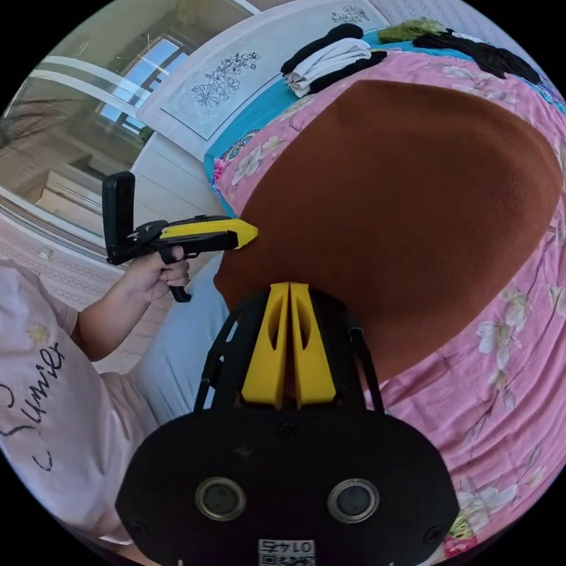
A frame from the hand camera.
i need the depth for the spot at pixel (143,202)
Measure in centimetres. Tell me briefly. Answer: Roughly 92.4 centimeters from the viewpoint.
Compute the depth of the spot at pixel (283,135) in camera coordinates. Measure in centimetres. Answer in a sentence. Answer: I'd estimate 35.1 centimeters.
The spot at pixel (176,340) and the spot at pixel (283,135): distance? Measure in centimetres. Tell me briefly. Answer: Roughly 48.0 centimeters in a straight line.
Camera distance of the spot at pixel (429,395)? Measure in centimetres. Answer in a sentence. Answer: The camera is 10.2 centimeters from the spot at pixel (429,395).
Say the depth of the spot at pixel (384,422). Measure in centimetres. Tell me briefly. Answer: Close to 4.2 centimeters.
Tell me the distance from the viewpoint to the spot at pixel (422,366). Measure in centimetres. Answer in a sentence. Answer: The depth is 11.2 centimeters.
